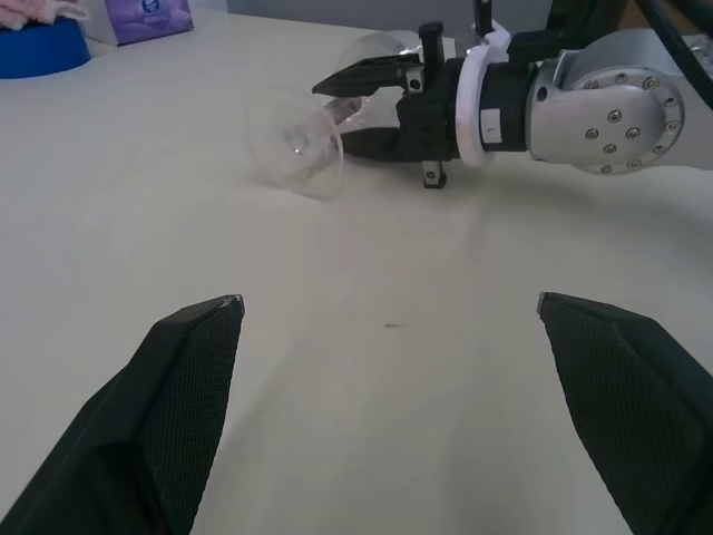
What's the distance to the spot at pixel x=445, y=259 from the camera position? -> 22.7 centimetres
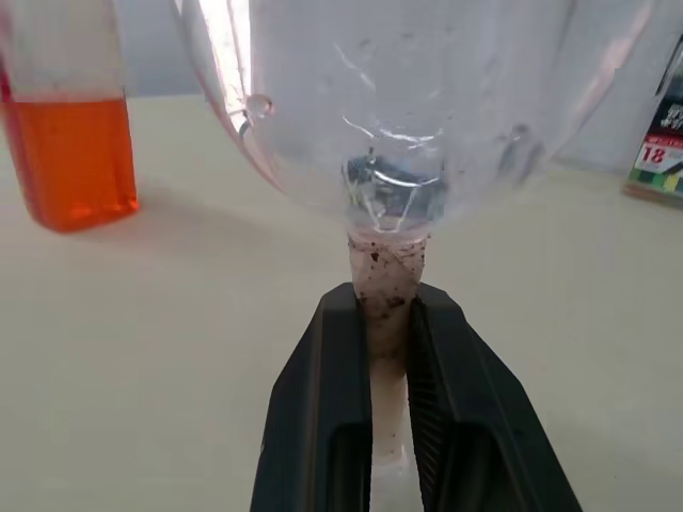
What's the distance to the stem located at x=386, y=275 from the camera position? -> 7.7 centimetres
